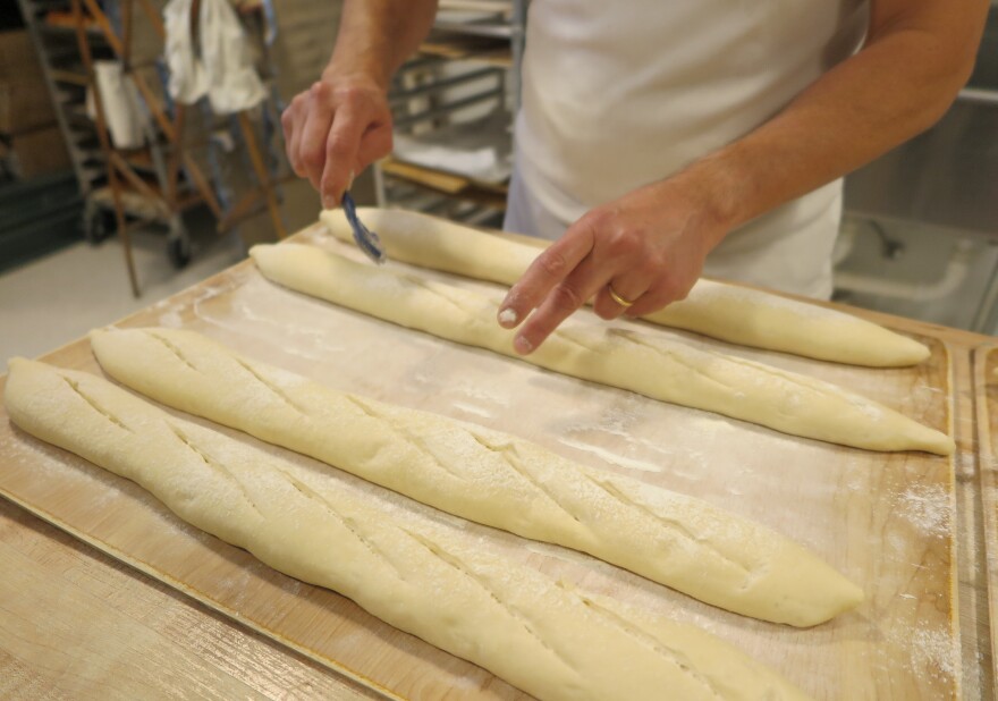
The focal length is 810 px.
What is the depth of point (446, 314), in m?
0.64
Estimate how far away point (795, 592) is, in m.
0.43
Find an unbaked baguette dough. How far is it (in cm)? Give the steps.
Location: (488, 476)
Edges: (91, 340), (856, 601)
Apparent span = √((856 - 91)² + (601 - 340)²) = 808 px
Real span ≈ 50.0 cm
Distance = focal length · real span / apparent span = 810 · 50.0 / 808 = 50.1 cm
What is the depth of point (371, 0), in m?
0.75
